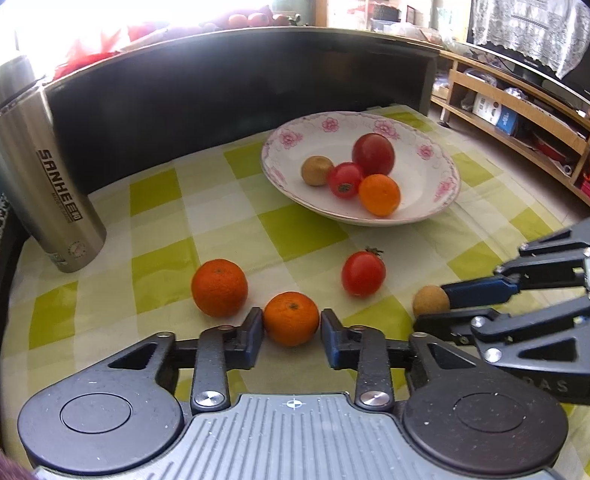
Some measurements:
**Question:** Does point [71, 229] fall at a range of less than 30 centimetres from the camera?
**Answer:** Yes

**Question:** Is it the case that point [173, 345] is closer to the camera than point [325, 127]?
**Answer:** Yes

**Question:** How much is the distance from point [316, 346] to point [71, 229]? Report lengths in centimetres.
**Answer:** About 20.4 centimetres apart.

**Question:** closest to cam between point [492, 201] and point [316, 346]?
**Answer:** Point [316, 346] is nearer the lens.

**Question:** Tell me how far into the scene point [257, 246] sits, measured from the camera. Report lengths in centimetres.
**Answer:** Approximately 20.7 centimetres.

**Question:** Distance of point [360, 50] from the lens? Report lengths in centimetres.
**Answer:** 29.3 centimetres from the camera.

